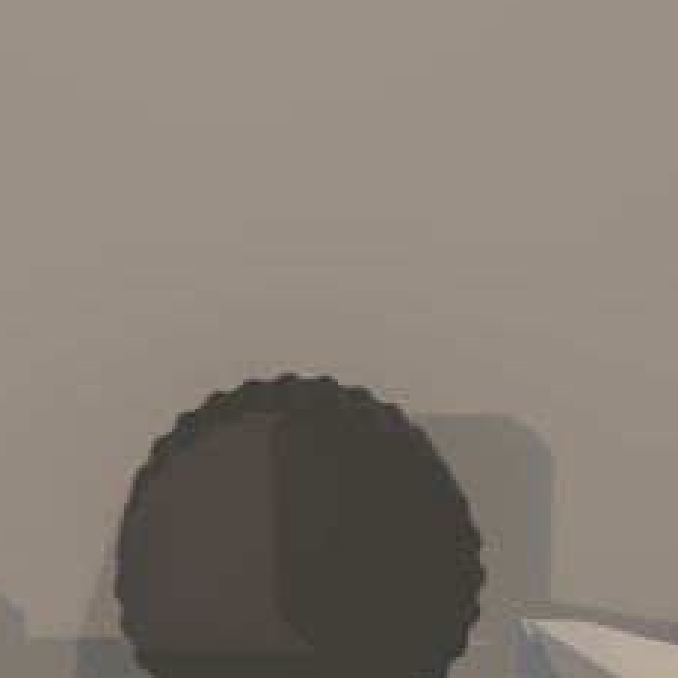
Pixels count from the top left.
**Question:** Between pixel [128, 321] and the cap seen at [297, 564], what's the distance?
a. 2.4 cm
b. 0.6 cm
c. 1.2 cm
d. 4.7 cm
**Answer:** d

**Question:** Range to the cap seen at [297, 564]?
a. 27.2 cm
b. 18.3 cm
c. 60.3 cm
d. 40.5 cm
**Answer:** b

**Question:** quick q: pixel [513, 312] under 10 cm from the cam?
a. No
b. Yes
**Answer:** a

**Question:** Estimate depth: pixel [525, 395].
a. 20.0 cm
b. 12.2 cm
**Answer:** a

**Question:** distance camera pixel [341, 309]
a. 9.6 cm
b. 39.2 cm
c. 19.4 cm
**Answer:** c

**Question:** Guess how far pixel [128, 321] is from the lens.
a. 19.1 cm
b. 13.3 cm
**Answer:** a

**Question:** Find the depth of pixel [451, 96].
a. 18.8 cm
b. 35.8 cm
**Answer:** a

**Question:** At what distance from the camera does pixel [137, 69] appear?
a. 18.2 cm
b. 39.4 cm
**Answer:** a

